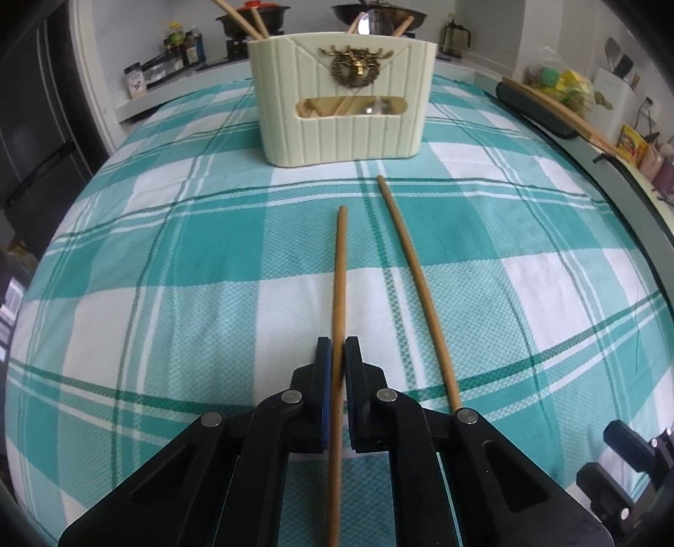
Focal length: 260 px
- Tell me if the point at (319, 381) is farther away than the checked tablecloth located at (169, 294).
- no
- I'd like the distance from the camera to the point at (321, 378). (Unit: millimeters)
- about 86 millimeters
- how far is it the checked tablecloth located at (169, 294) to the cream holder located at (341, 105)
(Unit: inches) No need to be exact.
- about 8 inches
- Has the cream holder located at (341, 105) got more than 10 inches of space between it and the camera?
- no
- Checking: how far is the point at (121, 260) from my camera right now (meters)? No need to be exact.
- about 0.16 meters
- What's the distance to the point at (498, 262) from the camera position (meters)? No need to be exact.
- about 0.16 meters
